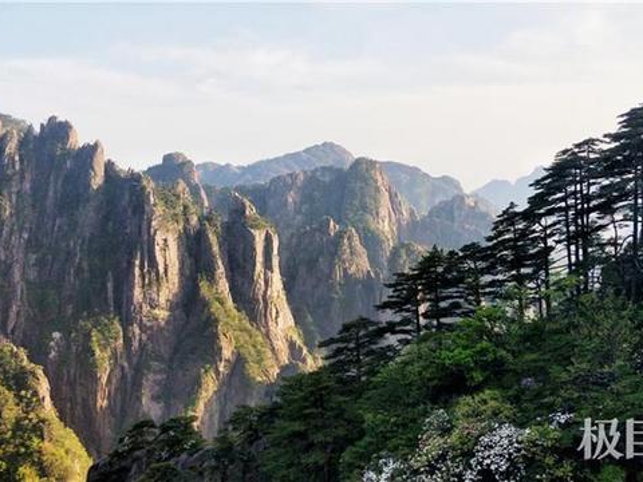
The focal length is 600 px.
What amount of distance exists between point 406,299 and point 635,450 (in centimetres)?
2183

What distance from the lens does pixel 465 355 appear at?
27.6 metres

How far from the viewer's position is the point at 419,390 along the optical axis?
28626 millimetres

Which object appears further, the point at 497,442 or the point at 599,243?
the point at 599,243

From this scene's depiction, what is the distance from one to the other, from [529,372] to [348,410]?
9.59m

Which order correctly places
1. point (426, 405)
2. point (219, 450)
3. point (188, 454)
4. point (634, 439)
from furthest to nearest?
point (188, 454), point (219, 450), point (426, 405), point (634, 439)

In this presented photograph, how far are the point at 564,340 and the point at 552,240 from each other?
15.3 meters

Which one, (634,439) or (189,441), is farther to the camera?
(189,441)

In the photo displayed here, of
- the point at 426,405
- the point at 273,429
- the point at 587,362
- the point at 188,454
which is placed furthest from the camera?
the point at 188,454

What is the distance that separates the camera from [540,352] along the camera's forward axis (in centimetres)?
2796

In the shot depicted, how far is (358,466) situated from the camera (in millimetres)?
26828

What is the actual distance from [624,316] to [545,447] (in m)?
8.43

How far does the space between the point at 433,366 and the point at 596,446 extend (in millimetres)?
9909

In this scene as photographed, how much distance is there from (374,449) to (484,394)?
19.3 ft

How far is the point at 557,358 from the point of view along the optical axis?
87.4ft

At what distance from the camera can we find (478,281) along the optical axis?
39.7 m

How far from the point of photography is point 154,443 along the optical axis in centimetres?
5984

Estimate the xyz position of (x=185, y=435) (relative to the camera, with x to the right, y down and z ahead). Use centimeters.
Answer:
(-1280, 1843, 5716)

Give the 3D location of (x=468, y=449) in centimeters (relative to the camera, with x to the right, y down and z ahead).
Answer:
(534, 757, 2155)

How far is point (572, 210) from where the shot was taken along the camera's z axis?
136 feet

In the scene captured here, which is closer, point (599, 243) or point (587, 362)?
point (587, 362)

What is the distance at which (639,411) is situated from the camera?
62.2 ft

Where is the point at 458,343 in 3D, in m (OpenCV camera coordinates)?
(6.66, 4.97, 28.75)
